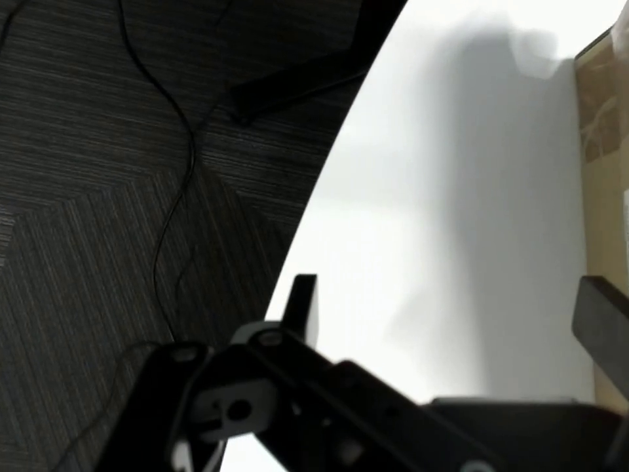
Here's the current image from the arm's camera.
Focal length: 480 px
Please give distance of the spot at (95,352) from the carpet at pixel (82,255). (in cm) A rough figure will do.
20 centimetres.
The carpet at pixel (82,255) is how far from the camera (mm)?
1018 millimetres.
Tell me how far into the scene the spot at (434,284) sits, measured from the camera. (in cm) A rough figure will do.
27 centimetres.
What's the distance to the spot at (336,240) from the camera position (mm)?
273 millimetres.
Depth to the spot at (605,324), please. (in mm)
134 millimetres.
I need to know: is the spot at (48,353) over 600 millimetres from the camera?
Yes.
